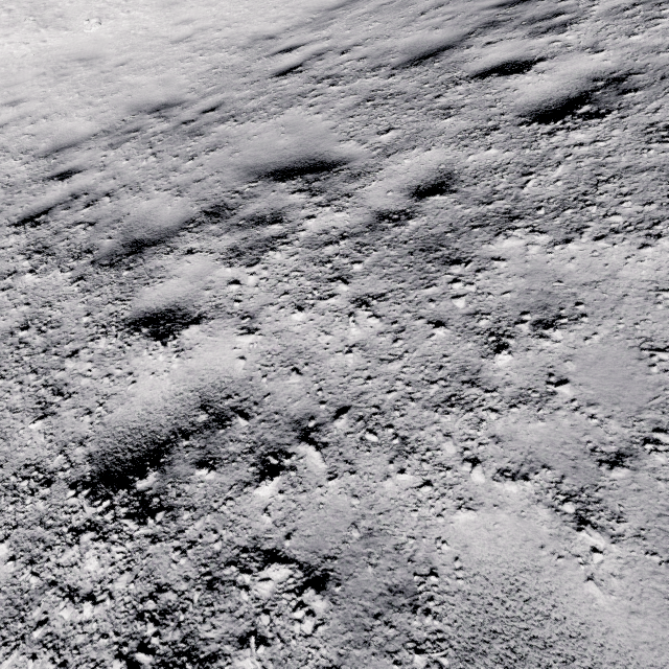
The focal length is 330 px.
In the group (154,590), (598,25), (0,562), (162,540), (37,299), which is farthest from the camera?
(598,25)

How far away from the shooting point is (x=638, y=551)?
3.74ft

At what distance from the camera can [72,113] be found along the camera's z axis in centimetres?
610

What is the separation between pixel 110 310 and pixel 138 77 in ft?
21.1

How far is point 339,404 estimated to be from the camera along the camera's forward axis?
1.77 meters

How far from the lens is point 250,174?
3471mm

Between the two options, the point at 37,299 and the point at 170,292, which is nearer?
the point at 170,292

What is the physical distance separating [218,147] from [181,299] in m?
2.48

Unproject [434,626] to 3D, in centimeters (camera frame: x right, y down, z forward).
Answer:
(35, 102, 117)

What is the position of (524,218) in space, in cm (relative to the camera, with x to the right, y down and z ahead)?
(125, -76, 220)

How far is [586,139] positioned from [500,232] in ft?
3.86

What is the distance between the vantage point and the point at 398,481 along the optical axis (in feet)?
4.83

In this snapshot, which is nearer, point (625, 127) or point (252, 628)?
point (252, 628)

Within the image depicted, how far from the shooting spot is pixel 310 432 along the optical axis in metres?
1.72

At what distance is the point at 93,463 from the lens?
1.95 metres

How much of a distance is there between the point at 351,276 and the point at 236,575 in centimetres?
176

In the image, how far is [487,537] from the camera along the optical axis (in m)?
1.27

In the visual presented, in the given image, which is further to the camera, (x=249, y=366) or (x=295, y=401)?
(x=249, y=366)

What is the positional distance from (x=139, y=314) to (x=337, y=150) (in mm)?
2393

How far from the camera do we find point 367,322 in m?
2.04

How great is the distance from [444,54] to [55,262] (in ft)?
16.2

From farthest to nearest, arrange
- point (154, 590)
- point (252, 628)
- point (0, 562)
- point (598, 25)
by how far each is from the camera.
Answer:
point (598, 25) → point (0, 562) → point (154, 590) → point (252, 628)

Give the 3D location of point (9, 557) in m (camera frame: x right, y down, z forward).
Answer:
(-1.70, 1.17, 1.75)
